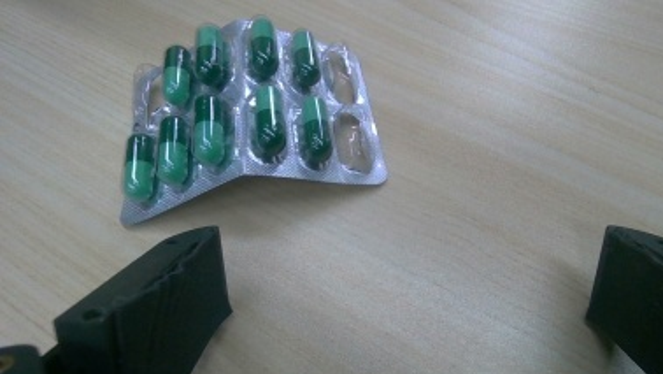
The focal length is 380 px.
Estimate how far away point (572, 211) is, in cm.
11.0
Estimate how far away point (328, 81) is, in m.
0.124
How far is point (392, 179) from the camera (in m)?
0.114
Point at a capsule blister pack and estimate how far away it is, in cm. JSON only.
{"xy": [251, 107], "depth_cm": 10.3}
